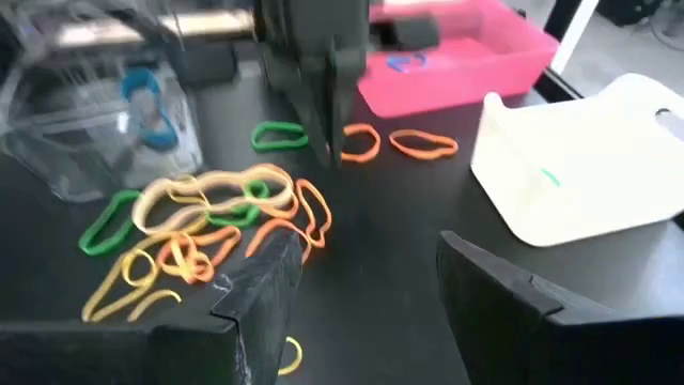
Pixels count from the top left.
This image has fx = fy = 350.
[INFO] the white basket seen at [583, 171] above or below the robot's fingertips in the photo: above
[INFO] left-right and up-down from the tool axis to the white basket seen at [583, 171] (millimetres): 251 to the right, then 57 down
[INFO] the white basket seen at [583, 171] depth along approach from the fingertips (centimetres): 26
